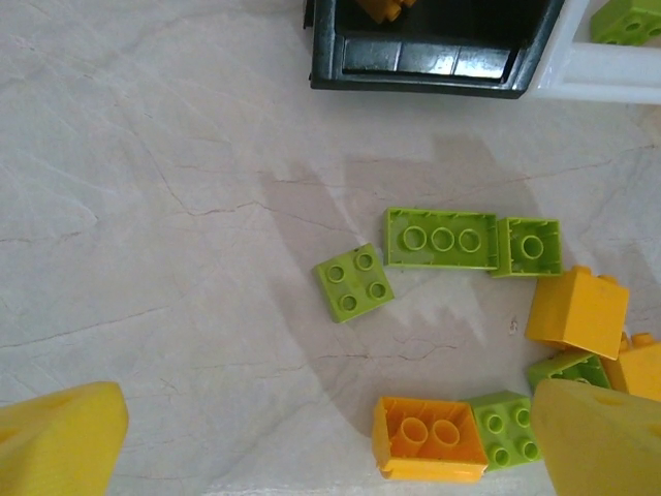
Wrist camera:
A puck slides from the white container at (579, 69) horizontally toward the right border of the image. Will it go over the image's central vertical line? Return JSON. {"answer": "no"}
Would a gripper starting at the left edge of the image have more or less risk of hitting the yellow-orange brick at (579, 307) than one at the right edge? Return JSON. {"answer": "less"}
To pan the camera from the green lego at (352, 278) toward the yellow-orange brick at (579, 307), which way should it not turn, right or left? Return JSON. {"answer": "left"}
Using screen coordinates where y increases downward, is the dy needed to move a cursor from the green brick at (501, 413) to the yellow-orange brick at (579, 307) positive or negative? Return JSON. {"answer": "negative"}
